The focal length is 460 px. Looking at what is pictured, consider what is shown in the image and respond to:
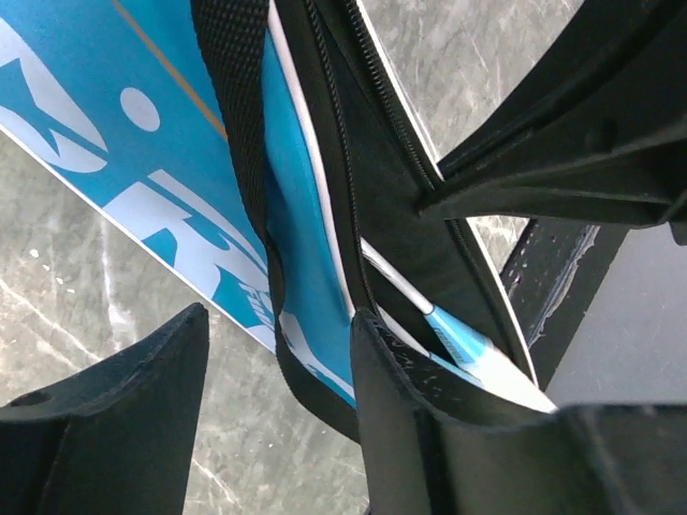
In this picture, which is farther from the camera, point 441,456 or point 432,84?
point 432,84

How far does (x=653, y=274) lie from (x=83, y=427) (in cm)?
60.8

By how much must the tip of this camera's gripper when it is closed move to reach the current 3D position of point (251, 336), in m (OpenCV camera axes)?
(-0.044, 0.037, 0.172)

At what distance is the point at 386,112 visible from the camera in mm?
149

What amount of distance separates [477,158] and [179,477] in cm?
13.1

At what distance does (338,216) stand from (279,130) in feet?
0.101

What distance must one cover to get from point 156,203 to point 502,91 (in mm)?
295

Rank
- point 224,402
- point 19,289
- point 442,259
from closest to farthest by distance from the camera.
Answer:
point 442,259 → point 19,289 → point 224,402

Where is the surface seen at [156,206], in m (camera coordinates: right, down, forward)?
(-0.109, -0.030, 0.260)

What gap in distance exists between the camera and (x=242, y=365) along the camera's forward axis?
319 mm

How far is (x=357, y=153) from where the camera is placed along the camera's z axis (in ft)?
0.531

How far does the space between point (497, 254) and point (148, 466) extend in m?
0.381

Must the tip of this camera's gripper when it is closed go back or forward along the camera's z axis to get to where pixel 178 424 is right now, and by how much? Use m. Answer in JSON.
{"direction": "back", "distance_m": 0.040}

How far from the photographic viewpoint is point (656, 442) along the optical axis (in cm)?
3.5

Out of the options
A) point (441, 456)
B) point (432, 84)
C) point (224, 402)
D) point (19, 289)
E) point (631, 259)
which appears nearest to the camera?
point (441, 456)

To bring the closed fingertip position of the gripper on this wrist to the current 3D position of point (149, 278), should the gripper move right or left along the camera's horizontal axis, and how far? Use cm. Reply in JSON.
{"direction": "left", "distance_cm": 10.1}

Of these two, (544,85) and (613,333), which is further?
(613,333)

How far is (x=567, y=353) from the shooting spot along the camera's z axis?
1.599 feet

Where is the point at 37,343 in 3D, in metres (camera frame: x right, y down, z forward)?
(-0.179, 0.051, 0.253)

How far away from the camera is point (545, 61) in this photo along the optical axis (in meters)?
0.137

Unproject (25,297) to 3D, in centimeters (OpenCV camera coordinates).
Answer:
(-18.2, 2.3, 24.7)

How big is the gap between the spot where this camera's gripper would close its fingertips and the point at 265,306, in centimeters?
16.1

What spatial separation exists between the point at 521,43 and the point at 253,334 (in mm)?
321

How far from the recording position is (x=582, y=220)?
173 millimetres

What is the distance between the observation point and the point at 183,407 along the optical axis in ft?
0.367

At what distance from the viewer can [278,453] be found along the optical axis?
13.60 inches

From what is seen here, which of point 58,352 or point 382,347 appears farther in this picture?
point 58,352
